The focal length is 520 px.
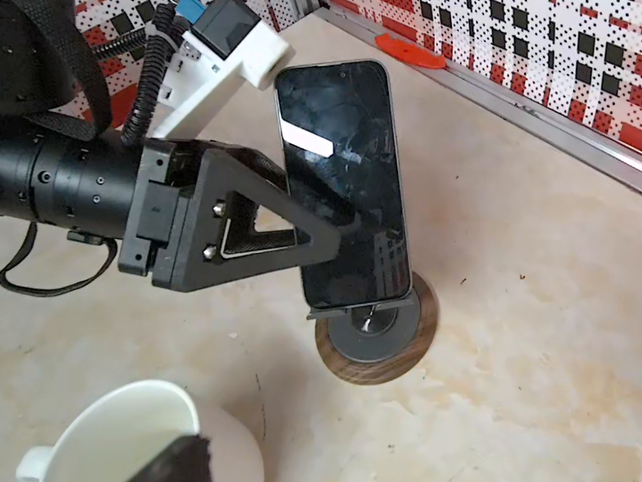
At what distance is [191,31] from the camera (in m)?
0.29

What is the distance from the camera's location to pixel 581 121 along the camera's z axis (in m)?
0.50

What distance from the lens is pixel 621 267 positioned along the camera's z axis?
0.37 m

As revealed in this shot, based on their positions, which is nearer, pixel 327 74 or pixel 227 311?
pixel 327 74

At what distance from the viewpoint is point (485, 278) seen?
0.41 metres

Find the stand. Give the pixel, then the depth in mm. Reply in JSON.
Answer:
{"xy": [376, 338], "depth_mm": 395}

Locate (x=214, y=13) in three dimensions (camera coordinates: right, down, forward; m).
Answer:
(-0.054, -0.115, 0.291)

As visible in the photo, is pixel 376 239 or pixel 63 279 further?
pixel 63 279

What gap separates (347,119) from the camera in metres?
0.33

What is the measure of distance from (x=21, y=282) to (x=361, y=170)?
36.0 cm

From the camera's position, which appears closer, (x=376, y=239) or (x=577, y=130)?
(x=376, y=239)

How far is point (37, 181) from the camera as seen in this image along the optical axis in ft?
1.00

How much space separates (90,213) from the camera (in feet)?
1.01

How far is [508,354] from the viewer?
365 millimetres

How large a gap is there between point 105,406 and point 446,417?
204mm

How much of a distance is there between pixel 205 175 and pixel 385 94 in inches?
4.58

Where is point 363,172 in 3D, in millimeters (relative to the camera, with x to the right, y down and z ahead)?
(30, -41, 330)

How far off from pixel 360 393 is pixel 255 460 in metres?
0.08
